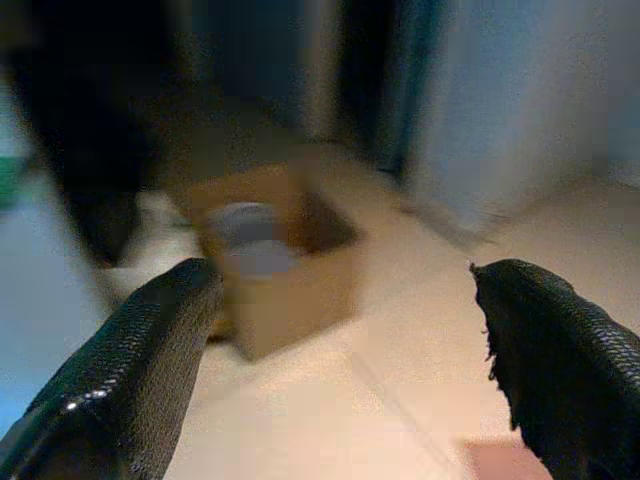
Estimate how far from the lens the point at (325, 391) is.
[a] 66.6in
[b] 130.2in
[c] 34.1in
c
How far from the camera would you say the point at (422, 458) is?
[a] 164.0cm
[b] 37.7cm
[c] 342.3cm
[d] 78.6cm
d
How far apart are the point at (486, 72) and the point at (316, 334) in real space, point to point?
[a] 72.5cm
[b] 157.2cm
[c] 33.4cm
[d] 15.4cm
a
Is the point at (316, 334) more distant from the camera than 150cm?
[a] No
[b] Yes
a
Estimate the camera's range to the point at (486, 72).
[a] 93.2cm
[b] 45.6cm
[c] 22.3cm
a
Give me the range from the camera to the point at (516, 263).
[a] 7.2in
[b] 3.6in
b
